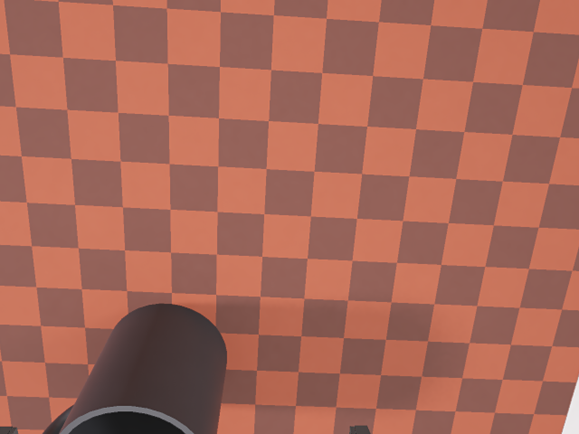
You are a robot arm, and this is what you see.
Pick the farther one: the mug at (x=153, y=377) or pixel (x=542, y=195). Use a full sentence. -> Of the two, the mug at (x=153, y=377) and pixel (x=542, y=195), the farther is pixel (x=542, y=195).
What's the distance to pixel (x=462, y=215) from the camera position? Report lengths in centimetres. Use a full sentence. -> Measured from the camera, pixel (x=462, y=215) is 31.7 cm away.
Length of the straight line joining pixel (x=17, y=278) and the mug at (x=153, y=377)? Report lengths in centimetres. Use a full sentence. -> As the crow flies, pixel (x=17, y=278) to the mug at (x=153, y=377) is 12.0 cm.
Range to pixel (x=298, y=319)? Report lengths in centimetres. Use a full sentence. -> The estimated depth of pixel (x=298, y=319) from the camera is 33.8 cm.
